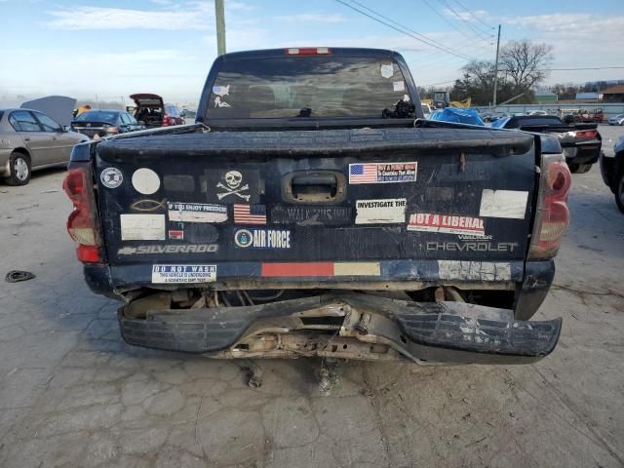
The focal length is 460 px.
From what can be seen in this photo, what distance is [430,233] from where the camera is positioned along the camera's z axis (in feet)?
7.92

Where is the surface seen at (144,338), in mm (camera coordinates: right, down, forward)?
(-938, 588, 2555)

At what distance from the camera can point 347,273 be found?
244 cm

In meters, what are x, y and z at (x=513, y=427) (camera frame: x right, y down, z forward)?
(1.14, 1.10, 2.58)

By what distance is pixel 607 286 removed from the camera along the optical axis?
4.65 m

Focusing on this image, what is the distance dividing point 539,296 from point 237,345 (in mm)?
1703

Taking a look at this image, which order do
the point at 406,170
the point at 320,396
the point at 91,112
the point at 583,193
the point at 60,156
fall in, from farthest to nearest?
1. the point at 91,112
2. the point at 60,156
3. the point at 583,193
4. the point at 320,396
5. the point at 406,170

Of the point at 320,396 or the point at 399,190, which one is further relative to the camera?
the point at 320,396

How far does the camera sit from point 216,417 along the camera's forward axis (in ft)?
8.84

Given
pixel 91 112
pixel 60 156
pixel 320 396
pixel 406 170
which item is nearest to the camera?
pixel 406 170

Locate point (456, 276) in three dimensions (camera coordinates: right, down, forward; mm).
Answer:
(771, 226, 2426)

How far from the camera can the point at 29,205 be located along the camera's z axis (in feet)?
29.2

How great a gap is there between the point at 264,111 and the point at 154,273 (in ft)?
7.19

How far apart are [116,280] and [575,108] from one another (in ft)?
194

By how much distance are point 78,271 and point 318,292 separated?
375cm

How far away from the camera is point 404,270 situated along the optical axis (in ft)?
7.97

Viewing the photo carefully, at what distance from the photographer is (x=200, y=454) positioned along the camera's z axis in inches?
94.8

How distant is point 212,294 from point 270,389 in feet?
2.54

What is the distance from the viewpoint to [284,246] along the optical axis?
8.02 ft

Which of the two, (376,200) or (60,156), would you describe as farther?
(60,156)

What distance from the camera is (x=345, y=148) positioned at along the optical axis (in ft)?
7.51

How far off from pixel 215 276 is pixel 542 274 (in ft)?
5.74

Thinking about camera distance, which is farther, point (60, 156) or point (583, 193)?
point (60, 156)
